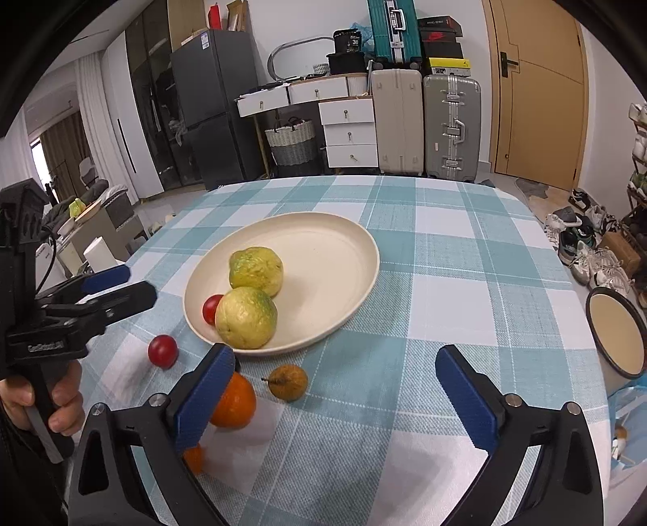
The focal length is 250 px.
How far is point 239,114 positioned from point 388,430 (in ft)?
7.018

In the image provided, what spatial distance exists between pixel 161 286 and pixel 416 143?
1.627m

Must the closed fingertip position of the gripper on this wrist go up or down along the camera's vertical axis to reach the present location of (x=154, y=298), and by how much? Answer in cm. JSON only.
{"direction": "up", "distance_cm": 2.4}

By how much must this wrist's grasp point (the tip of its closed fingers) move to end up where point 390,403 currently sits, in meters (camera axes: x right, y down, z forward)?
(0.038, 0.050, 0.026)

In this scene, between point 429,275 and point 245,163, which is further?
point 245,163

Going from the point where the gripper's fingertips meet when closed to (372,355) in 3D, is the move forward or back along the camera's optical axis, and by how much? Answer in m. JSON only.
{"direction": "forward", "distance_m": 0.057}

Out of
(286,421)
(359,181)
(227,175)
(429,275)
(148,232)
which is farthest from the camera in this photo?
(227,175)

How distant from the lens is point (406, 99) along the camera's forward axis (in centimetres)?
120.5

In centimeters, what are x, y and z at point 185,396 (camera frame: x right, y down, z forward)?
(-5.0, 3.9, 6.5)

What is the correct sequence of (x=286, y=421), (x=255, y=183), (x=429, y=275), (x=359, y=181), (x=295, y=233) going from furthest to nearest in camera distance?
1. (x=255, y=183)
2. (x=359, y=181)
3. (x=295, y=233)
4. (x=429, y=275)
5. (x=286, y=421)

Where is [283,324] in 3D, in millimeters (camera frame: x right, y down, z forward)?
(-47, 40, 215)

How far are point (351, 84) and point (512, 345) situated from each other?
1.688 metres

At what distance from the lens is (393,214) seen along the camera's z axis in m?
0.342

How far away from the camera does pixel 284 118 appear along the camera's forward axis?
1.672m

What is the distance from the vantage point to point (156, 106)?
5.276ft

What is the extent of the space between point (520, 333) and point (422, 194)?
28.1 cm

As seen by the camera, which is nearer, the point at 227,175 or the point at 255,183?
the point at 255,183

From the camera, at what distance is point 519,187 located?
147.5 cm

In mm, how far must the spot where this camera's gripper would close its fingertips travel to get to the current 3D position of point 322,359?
67

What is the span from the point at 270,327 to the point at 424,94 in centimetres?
161.3

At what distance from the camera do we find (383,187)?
1.375ft

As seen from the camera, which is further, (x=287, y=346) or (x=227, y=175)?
(x=227, y=175)

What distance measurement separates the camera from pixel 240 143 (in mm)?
1668

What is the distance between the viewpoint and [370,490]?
0.111 metres

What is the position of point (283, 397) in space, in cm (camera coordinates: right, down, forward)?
(-3.5, 8.0, 15.3)

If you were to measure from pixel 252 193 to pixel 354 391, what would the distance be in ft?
1.520

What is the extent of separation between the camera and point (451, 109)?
1115 mm
